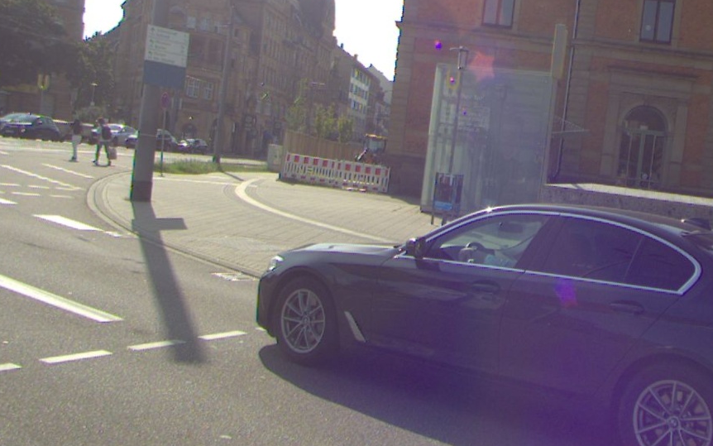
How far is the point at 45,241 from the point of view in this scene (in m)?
12.0

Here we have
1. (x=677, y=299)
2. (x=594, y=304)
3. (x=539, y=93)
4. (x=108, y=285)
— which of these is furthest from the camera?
(x=539, y=93)

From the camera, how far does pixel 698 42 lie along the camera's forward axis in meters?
29.3

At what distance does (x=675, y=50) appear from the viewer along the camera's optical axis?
29.4 m

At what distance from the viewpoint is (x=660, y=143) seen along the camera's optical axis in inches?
1399

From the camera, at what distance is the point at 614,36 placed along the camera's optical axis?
2992 cm

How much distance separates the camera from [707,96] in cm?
2933

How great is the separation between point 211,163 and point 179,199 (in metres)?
17.6

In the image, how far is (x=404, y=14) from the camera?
3210 centimetres

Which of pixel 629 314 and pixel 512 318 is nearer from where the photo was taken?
pixel 629 314

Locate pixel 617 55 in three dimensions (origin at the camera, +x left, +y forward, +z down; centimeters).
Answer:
(-998, 2988, -616)

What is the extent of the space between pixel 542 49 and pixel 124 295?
25.5 meters

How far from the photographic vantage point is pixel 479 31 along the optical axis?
31610 mm

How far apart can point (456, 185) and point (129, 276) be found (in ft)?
36.0

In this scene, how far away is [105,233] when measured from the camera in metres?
13.7

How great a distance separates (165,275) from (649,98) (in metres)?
24.0

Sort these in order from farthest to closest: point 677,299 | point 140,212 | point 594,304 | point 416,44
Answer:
point 416,44
point 140,212
point 594,304
point 677,299

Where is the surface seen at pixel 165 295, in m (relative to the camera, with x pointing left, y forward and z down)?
(1.90, 8.84, 0.71)

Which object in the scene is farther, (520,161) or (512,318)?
(520,161)

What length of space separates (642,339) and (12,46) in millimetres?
75371

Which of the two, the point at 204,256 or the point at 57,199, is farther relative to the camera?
the point at 57,199

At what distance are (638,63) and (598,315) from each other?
89.8 feet

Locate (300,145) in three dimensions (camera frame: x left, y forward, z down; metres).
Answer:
(2.45, 39.35, -3.53)
